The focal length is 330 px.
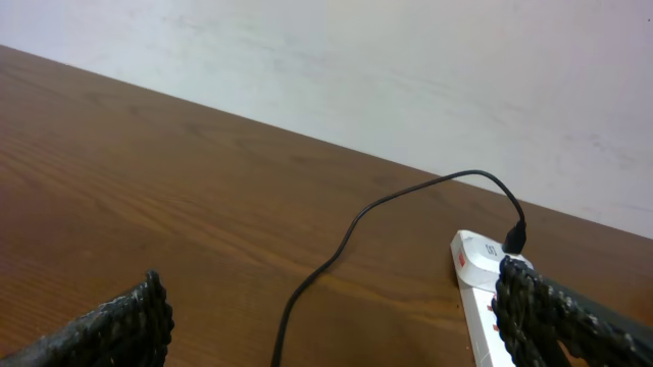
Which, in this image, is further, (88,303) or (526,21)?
(526,21)

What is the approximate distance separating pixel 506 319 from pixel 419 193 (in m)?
0.455

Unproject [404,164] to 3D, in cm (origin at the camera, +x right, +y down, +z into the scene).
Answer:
(15.1, -3.2, 61.9)

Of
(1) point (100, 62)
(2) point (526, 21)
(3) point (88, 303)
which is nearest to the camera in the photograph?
(3) point (88, 303)

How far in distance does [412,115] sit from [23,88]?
2.186 ft

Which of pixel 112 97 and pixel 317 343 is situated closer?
pixel 317 343

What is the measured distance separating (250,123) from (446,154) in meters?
0.365

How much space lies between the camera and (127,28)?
0.619 m

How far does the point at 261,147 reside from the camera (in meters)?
0.558

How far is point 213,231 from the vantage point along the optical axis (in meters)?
0.357

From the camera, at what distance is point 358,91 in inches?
22.74

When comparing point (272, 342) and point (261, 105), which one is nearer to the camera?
point (272, 342)

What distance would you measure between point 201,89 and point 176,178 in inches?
11.07

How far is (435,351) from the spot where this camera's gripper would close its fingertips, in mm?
243

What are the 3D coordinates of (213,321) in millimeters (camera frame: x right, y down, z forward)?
(-89, 114, 268)

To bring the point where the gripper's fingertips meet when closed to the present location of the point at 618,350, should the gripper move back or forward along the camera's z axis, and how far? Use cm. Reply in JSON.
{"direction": "back", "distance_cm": 3.7}

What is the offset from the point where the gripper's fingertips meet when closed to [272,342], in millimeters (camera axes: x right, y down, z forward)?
(-40, 93, 169)

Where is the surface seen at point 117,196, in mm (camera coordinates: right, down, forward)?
(-234, 16, 374)

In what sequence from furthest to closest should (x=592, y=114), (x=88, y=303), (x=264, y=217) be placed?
(x=592, y=114) > (x=264, y=217) > (x=88, y=303)

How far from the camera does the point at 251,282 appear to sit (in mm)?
309

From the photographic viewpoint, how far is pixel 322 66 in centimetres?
57.2

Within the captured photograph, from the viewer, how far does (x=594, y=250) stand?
49.8 centimetres

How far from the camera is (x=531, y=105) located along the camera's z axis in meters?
0.530

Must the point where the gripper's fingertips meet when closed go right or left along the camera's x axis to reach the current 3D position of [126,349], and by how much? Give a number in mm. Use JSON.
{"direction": "left", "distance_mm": 45}

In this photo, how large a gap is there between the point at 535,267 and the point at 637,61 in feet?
1.114

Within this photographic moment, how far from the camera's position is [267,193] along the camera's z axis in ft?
1.456

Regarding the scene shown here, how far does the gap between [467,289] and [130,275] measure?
32.3 cm
